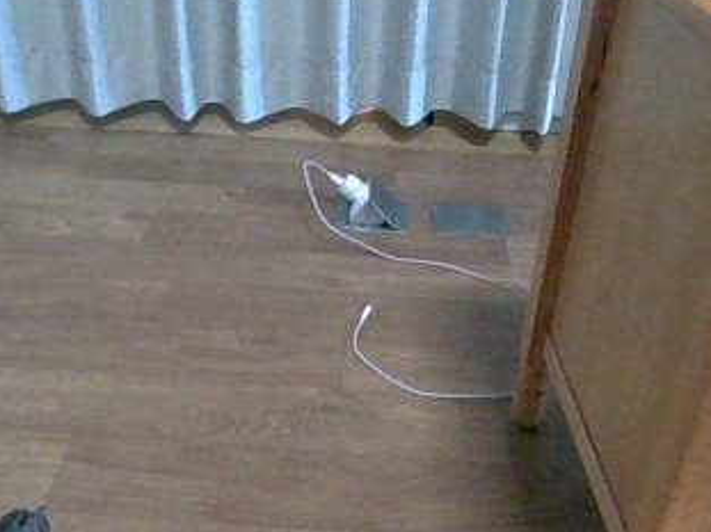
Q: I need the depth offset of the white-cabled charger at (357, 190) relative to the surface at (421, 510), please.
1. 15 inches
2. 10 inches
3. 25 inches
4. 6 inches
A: 3. 25 inches
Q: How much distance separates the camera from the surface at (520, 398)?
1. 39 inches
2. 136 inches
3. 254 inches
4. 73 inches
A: 1. 39 inches
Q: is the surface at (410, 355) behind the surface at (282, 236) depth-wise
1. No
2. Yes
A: 1. No
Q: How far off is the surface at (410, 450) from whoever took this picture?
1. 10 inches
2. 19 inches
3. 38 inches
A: 3. 38 inches
